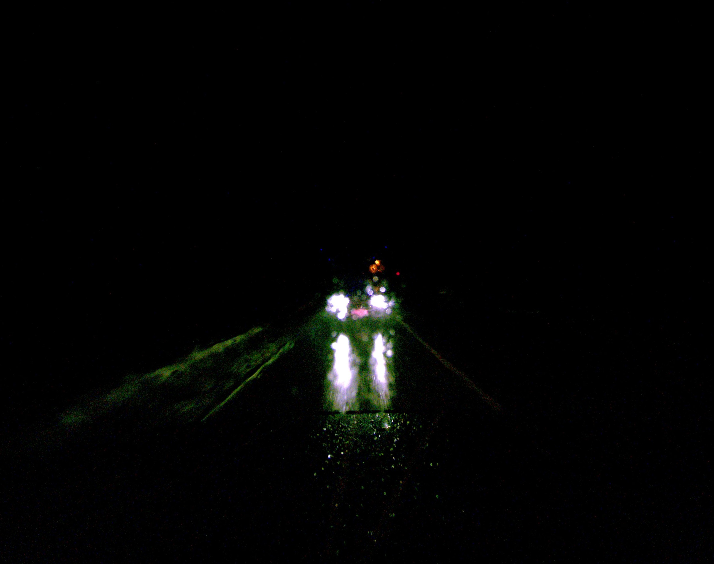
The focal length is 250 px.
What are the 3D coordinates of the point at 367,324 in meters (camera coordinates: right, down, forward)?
(0.33, 1.48, 9.33)

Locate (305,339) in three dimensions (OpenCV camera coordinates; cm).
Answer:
(-162, 167, 770)

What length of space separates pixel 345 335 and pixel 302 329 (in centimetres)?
174

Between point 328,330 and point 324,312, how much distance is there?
436 centimetres

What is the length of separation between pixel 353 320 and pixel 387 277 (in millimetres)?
58892

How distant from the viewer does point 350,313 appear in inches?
368

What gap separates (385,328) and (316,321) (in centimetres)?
315

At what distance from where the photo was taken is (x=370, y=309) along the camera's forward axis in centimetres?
1003

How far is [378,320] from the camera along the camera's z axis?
34.4ft

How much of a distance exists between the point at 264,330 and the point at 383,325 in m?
4.37

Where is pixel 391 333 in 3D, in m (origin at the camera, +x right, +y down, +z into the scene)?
(1.07, 1.58, 8.14)

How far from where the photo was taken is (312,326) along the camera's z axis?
31.3 ft

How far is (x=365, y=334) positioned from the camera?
318 inches

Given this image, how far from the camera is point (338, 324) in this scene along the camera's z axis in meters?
10.0

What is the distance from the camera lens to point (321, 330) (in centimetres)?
900

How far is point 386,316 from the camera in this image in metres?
11.8

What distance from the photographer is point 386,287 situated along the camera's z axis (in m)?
51.2

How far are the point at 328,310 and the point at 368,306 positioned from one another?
4.67 m
